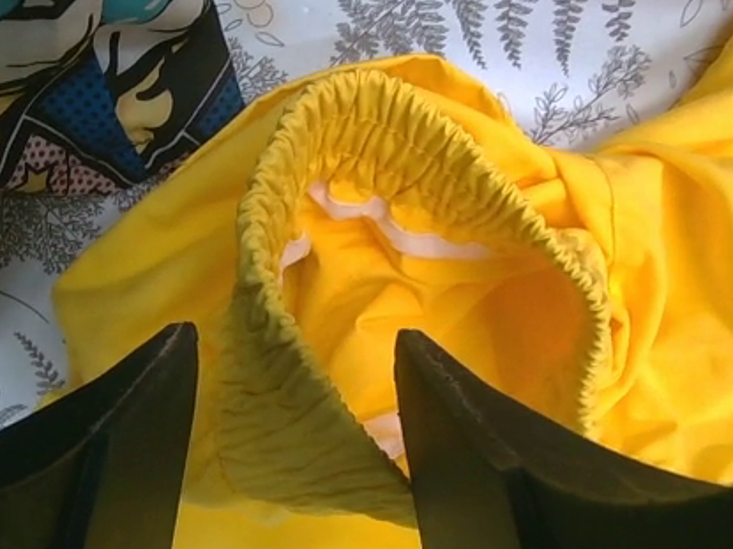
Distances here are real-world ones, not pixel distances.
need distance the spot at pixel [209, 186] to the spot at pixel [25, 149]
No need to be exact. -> About 6 centimetres, straight-line.
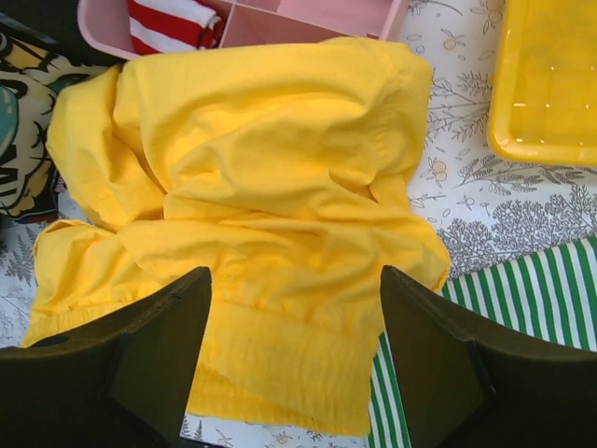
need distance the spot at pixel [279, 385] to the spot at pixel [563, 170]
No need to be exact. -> About 26 centimetres, straight-line.
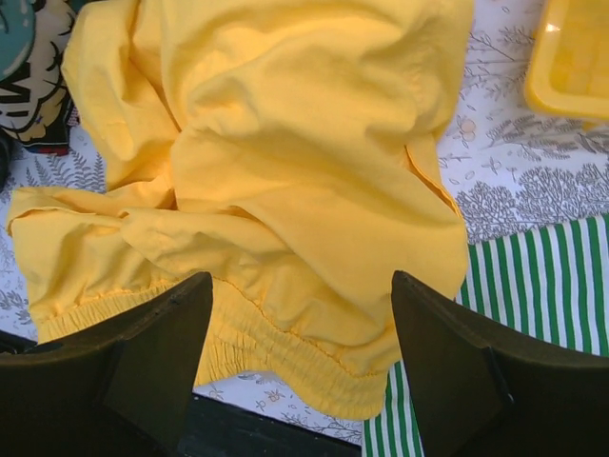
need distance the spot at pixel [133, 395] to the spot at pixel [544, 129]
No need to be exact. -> About 31 centimetres, straight-line.
